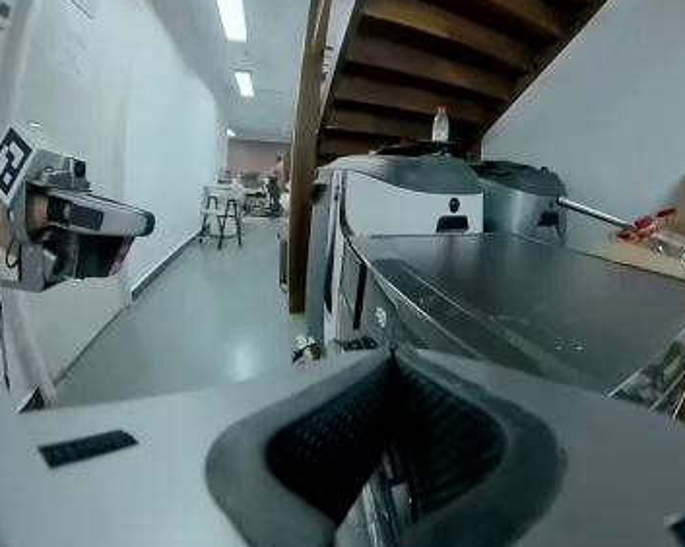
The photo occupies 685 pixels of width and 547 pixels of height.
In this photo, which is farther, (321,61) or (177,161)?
(177,161)

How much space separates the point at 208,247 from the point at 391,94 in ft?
9.89

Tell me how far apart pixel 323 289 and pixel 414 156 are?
63.4 cm

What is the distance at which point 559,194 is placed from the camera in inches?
44.87

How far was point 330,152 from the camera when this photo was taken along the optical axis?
197.3cm

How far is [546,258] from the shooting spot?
1.717 feet

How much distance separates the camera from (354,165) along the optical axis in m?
0.97

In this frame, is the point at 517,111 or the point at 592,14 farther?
the point at 517,111

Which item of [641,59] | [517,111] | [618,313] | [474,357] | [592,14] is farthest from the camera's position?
[517,111]

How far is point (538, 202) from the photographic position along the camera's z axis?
1.12 m

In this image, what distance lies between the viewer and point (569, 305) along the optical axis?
30.9 cm

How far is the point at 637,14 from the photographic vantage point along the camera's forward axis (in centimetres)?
60.2

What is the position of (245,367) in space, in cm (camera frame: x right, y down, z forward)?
(-50.9, 49.8, 156.9)

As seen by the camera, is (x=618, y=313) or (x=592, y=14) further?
(x=592, y=14)

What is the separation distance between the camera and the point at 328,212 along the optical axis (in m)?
1.12

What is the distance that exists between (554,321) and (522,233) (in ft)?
3.58

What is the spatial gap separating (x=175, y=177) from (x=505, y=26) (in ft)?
10.63

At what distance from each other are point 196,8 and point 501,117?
2925 millimetres

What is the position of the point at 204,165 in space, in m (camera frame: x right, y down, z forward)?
(-2.005, -1.436, 3.904)

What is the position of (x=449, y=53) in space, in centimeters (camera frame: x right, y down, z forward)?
(56.5, -121.8, 126.0)

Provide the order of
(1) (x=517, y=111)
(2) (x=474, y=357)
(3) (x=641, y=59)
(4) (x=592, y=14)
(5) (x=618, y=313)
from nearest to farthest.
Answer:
(2) (x=474, y=357), (5) (x=618, y=313), (3) (x=641, y=59), (4) (x=592, y=14), (1) (x=517, y=111)

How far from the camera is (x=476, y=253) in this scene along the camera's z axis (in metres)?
0.57

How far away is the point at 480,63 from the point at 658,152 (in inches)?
44.07
